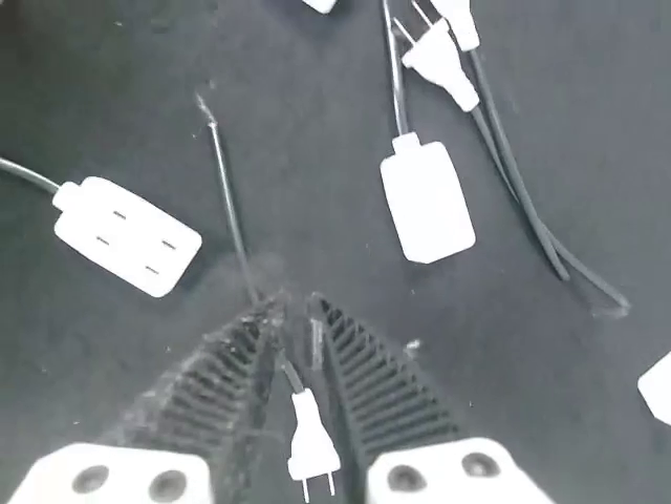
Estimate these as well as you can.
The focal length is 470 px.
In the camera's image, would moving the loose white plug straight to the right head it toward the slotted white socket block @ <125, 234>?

No.

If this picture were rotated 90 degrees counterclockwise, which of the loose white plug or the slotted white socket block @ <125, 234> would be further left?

The loose white plug.

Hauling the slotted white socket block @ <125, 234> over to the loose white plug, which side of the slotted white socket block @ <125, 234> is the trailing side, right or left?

Left.

